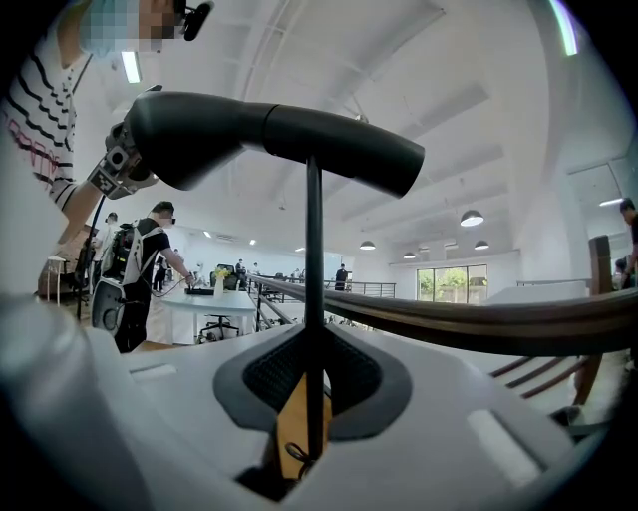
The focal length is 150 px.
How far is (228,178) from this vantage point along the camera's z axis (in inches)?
159.21

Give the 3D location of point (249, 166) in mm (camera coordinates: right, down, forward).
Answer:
(-1827, -2419, 3745)

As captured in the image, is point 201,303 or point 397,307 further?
point 201,303

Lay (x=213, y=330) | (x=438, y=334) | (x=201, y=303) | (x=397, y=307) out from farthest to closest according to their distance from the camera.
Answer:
(x=213, y=330)
(x=201, y=303)
(x=397, y=307)
(x=438, y=334)

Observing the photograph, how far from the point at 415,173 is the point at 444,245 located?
24.154ft

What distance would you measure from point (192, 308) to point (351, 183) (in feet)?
15.793

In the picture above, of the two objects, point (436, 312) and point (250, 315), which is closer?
point (436, 312)

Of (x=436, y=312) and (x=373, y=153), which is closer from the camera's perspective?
(x=373, y=153)

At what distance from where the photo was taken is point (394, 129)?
8.093 feet

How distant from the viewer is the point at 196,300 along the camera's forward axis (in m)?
1.292

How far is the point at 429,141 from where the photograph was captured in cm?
243.7

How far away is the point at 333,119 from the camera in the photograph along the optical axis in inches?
4.00

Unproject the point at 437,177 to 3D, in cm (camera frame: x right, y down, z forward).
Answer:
(341.5, -207.7, 326.2)

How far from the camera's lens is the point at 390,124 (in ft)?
7.789

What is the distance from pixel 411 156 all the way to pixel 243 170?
491.5cm

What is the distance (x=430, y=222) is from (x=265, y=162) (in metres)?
6.130

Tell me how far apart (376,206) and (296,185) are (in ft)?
9.511

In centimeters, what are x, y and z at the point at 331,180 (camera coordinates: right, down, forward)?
(53.2, -224.0, 444.1)

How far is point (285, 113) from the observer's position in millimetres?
103

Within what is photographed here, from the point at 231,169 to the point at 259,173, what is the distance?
826 millimetres

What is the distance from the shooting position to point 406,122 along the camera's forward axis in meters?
2.221

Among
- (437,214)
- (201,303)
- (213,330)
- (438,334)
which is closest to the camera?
(438,334)

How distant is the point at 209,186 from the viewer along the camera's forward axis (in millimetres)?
4248
